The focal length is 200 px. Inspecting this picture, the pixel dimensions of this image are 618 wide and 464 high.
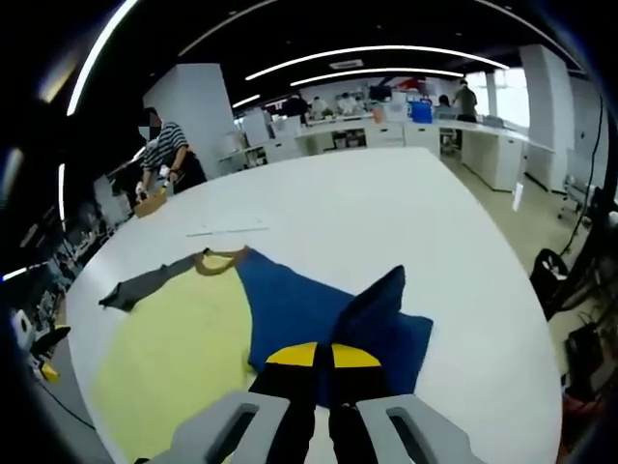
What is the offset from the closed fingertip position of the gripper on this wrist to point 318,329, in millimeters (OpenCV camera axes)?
(-12, 32, 82)

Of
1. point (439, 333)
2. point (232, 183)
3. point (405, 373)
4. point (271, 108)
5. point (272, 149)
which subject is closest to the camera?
point (405, 373)

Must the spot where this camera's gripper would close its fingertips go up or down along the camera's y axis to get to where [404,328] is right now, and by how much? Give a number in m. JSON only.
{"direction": "down", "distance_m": 0.022}

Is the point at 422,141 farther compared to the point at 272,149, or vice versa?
the point at 272,149

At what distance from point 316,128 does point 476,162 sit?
225.6 centimetres

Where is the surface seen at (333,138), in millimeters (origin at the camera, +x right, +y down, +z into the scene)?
(343, -2517, 4234)

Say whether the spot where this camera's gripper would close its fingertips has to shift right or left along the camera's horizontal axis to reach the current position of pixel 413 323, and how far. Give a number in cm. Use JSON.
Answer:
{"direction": "right", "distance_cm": 8.6}

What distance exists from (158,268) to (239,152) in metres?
2.26

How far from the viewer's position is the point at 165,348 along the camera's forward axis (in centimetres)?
21.2

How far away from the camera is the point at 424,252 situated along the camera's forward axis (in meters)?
0.27

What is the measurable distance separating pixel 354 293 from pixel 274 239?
201 millimetres

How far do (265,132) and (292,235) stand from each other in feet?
7.29

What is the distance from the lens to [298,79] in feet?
13.91

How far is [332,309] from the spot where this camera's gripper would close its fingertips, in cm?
10.0

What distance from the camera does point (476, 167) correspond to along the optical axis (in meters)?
2.06

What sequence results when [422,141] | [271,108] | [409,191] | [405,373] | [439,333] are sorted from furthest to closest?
[271,108]
[422,141]
[409,191]
[439,333]
[405,373]

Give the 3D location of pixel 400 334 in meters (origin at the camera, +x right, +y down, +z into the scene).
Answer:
(0.075, 0.080, 0.166)

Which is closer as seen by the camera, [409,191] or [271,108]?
[409,191]

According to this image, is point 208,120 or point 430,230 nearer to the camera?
point 430,230

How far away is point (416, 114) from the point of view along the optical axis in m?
1.69

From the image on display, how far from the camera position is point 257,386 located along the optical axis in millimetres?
64

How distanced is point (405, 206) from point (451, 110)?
3.96m

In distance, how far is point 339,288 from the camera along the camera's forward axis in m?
0.26

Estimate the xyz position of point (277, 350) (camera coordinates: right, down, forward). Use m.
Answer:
(-0.043, 0.108, 0.194)

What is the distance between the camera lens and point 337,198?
46.3 centimetres

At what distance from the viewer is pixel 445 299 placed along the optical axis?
0.20 meters

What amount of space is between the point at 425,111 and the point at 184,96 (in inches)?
119.64
